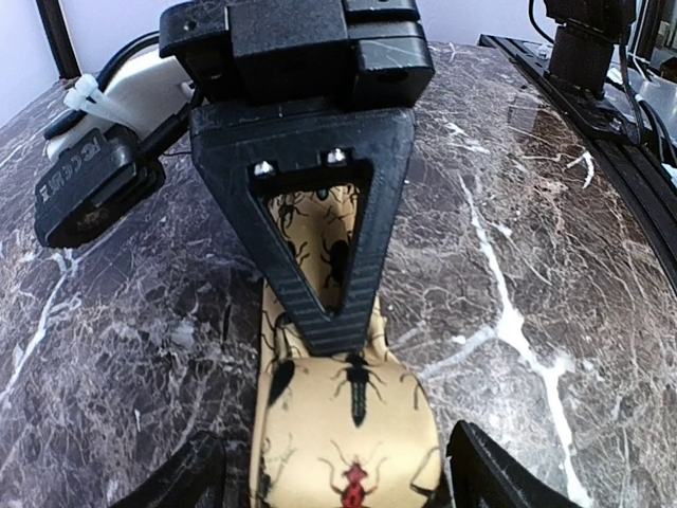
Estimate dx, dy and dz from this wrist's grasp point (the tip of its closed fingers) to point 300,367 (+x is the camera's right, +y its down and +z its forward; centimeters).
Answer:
(-1.0, -2.4, 0.2)

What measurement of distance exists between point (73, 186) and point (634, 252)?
26.4 centimetres

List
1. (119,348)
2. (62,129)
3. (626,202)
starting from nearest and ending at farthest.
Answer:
(62,129) → (119,348) → (626,202)

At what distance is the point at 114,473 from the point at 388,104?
0.152 meters

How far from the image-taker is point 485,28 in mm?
451

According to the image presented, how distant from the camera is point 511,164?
0.207 meters

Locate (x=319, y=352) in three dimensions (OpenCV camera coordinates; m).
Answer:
(-0.003, 0.031, 0.113)

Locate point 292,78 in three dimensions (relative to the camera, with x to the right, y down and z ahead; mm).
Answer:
(-9, -44, 84)

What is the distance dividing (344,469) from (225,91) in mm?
104

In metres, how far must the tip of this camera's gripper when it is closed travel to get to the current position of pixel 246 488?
0.035

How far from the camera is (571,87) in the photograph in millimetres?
270

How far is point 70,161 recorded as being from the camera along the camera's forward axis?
0.332 ft

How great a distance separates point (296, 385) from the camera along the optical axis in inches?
3.43

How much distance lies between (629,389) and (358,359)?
11.7 cm

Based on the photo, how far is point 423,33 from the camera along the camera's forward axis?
7.5 centimetres

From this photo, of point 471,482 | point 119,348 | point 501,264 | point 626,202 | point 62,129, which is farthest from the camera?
point 626,202

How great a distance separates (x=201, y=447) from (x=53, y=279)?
15.0 cm

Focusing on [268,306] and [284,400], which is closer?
[284,400]

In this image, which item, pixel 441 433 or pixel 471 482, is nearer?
pixel 471 482

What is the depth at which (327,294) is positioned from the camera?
13.3cm

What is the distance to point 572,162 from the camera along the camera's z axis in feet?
0.692

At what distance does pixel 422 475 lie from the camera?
0.069 meters

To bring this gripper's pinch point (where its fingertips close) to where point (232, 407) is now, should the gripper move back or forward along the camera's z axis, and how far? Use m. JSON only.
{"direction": "forward", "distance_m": 0.025}

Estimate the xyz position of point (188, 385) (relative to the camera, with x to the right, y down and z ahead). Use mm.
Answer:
(-52, 49, 123)

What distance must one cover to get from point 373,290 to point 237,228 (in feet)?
0.148

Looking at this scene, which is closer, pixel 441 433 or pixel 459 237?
pixel 441 433

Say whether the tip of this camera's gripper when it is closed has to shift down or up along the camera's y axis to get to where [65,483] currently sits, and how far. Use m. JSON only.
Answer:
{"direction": "down", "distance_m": 0.032}
